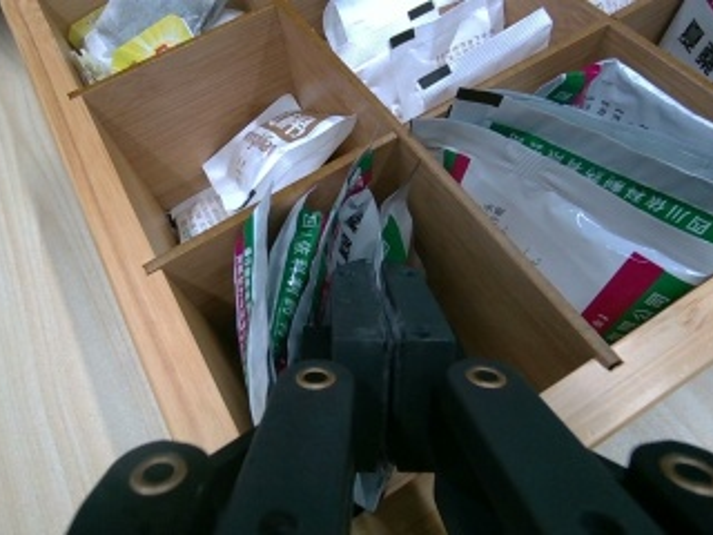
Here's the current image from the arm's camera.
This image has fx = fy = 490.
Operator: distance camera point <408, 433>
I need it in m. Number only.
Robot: 0.079
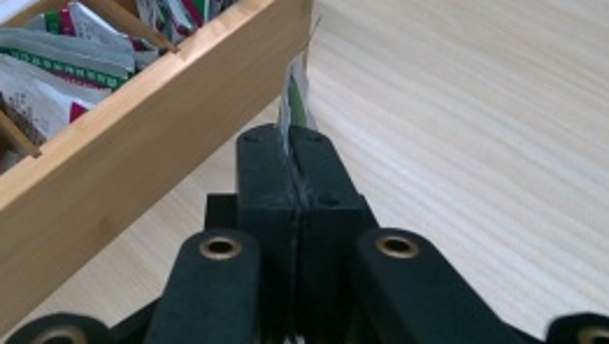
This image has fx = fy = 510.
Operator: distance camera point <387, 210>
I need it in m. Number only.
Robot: 0.258
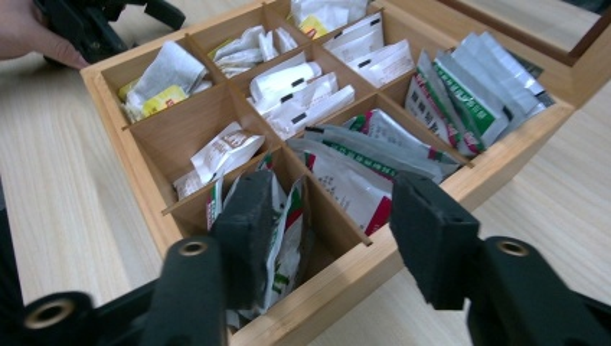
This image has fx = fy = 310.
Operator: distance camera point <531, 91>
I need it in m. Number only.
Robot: 0.163
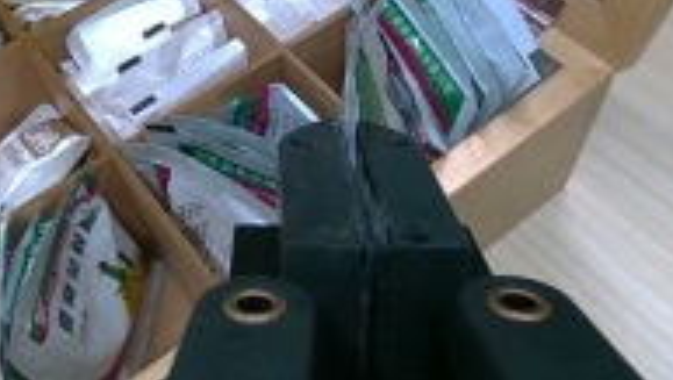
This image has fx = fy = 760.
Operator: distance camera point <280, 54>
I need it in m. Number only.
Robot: 0.264
